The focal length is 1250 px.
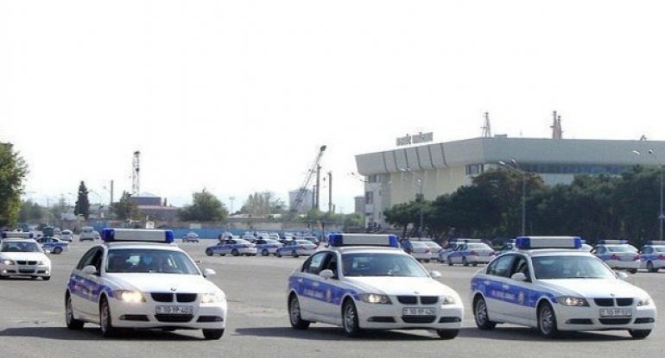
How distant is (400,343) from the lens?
1870cm

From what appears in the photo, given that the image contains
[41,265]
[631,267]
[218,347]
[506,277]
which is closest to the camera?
[218,347]

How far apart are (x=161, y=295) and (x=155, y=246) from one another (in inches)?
83.1

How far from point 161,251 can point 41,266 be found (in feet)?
76.8

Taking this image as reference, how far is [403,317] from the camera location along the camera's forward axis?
19.0m

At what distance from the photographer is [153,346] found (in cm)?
1761

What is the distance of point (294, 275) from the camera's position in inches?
871

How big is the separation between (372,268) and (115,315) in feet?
14.5

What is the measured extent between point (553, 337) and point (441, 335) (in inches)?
74.1

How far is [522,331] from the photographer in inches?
859

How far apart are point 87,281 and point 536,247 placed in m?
7.89

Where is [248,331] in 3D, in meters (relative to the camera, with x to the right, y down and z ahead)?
(-1.43, 2.59, 21.16)

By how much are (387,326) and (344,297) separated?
1.02m

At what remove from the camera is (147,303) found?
18.2 meters

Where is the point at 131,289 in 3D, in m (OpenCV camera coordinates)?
(-2.97, 1.64, 18.44)

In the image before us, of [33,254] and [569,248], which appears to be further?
[33,254]

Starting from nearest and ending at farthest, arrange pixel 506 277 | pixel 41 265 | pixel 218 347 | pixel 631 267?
1. pixel 218 347
2. pixel 506 277
3. pixel 41 265
4. pixel 631 267

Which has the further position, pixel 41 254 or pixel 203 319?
pixel 41 254

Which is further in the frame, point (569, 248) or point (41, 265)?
point (41, 265)

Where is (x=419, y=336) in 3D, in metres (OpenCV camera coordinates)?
(1.40, 2.55, 20.09)

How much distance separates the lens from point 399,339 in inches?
768

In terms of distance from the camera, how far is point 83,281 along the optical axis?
20.0 meters

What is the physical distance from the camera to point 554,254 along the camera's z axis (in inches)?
843
